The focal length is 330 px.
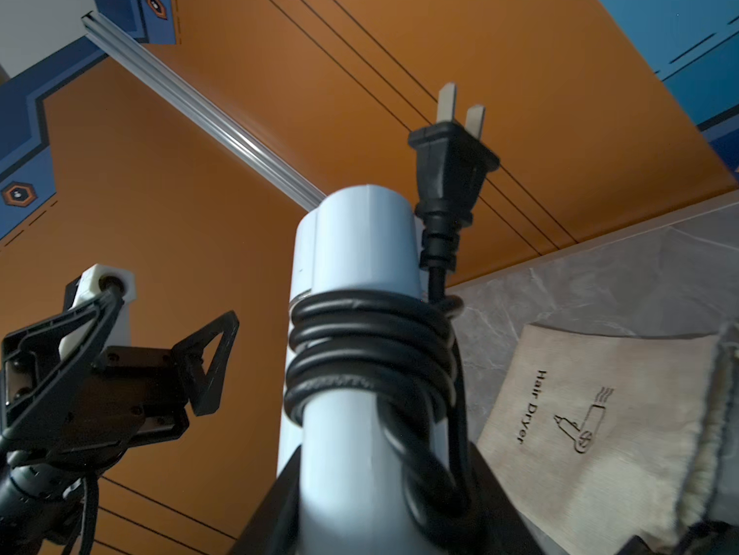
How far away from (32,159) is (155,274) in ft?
0.931

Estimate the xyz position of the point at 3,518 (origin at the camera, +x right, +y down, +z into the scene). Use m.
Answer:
(-0.246, 0.152, 0.239)

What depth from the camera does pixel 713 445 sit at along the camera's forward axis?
0.245 m

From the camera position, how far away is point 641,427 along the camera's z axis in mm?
282

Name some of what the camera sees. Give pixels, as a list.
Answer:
- plug (450,163)

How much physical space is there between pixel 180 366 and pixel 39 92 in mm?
728

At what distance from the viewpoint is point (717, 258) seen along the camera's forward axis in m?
0.319

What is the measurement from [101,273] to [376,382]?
31.7 centimetres

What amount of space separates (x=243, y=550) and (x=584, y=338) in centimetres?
44.1

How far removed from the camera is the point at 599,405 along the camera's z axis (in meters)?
0.339

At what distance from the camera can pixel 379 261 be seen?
0.081 metres

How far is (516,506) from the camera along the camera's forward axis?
35.6 cm

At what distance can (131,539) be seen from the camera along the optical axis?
0.586m

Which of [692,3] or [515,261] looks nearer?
[692,3]

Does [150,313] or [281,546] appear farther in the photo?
[150,313]

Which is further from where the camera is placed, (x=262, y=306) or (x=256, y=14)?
(x=262, y=306)

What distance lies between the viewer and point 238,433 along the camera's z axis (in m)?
0.674

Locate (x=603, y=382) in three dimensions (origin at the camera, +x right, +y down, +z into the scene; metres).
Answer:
(0.256, 0.106, 0.347)
